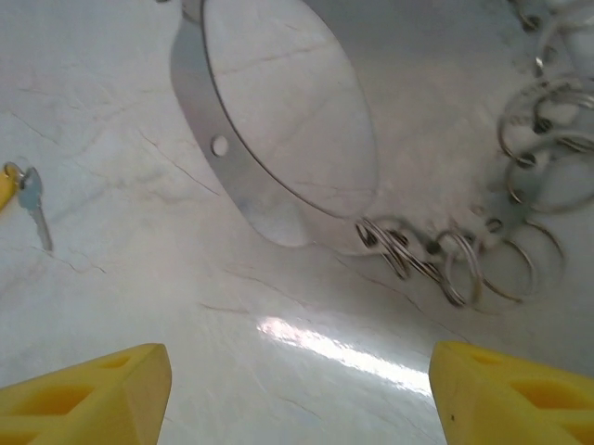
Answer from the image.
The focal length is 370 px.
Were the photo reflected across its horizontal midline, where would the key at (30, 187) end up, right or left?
Left.
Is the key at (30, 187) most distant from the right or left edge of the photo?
Right.
